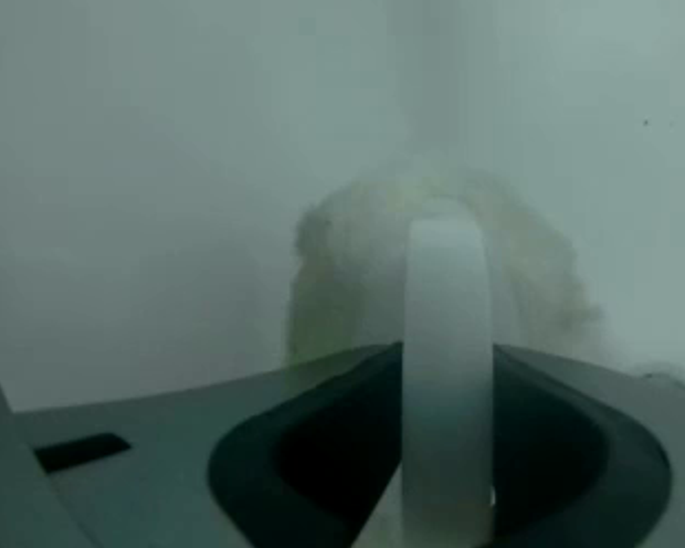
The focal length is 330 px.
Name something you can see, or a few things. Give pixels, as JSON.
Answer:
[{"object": "pale cloth", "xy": [343, 264]}]

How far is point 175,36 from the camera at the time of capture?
160 millimetres

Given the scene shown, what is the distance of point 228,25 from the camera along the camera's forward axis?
0.587 feet

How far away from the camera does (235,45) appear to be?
7.34 inches

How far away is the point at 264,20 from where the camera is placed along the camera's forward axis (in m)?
0.19

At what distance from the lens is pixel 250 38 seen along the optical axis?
192mm
